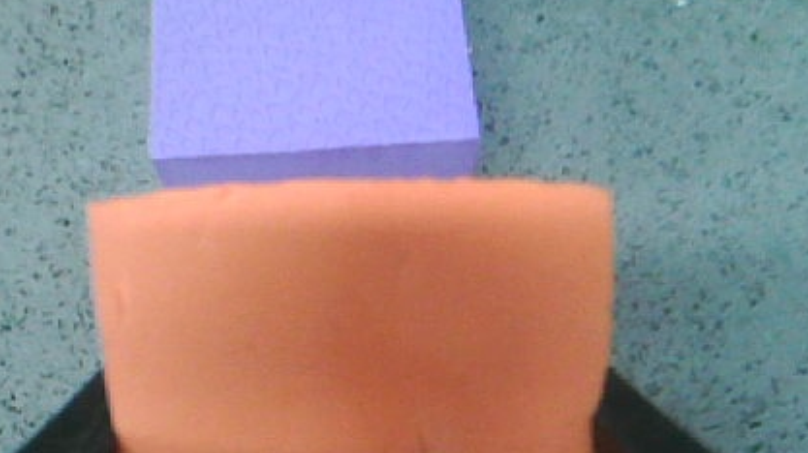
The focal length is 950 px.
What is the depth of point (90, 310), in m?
0.221
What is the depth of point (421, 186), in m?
0.100
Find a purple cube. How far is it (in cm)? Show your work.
Location: (310, 57)
Edges: (153, 40), (463, 29)
Size in pixels = √((463 - 153)² + (40 - 29)²) = 310 px
True size ≈ 5.9 cm
Depth = focal length · true size / size in pixels = 950 · 5.9 / 310 = 18.1 cm
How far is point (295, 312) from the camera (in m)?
0.097
